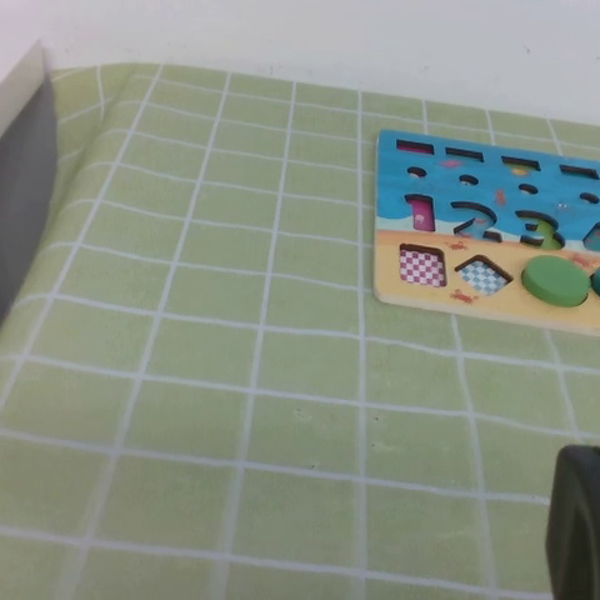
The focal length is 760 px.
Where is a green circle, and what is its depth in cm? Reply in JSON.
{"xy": [554, 280], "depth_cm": 39.7}
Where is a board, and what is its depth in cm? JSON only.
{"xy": [468, 211], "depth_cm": 44.8}
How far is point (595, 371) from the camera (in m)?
0.362
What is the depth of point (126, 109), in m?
0.487
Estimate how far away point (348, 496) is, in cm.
28.4
